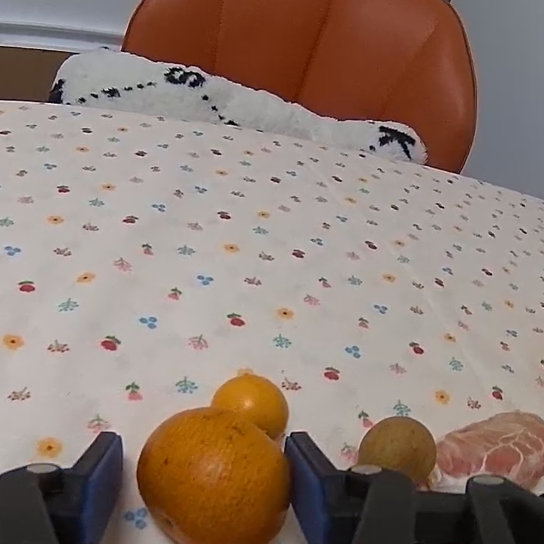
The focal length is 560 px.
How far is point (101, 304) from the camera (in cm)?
22.3
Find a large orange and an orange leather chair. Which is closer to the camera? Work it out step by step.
Large orange: at (214, 487), depth ≈ 12.8 cm
Orange leather chair: at (304, 51), depth ≈ 71.5 cm
Comparison: 12.8 < 71.5
Closer to the camera: large orange
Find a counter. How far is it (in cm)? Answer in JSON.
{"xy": [64, 261], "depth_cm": 23.9}
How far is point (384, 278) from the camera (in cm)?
29.2
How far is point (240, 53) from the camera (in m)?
0.71
